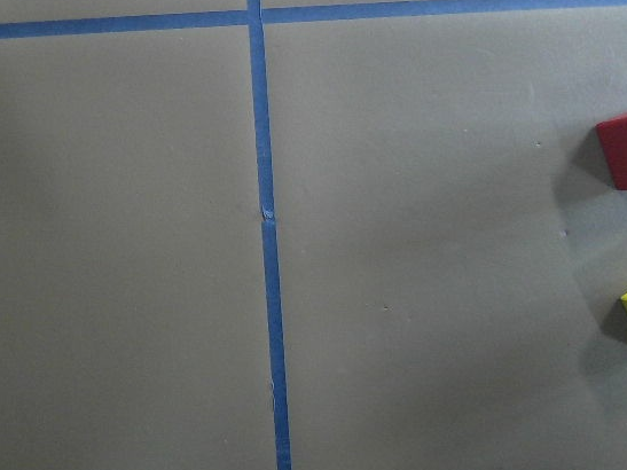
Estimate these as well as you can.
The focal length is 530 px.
Operator: If you stretched a string from the spot at (523, 362) straight to the spot at (402, 212), how long would it be? Tell me briefly.
Robot: Straight line: 13.6cm.
Operator: Estimate the real-world distance between the spot at (532, 134) and the spot at (109, 112). Tell me briefly.
Robot: Looks like 28.7cm.
Operator: Depth of the spot at (532, 134) from the viewer? Tell me briefly.
Robot: The camera is 37.1cm from the spot at (532, 134).
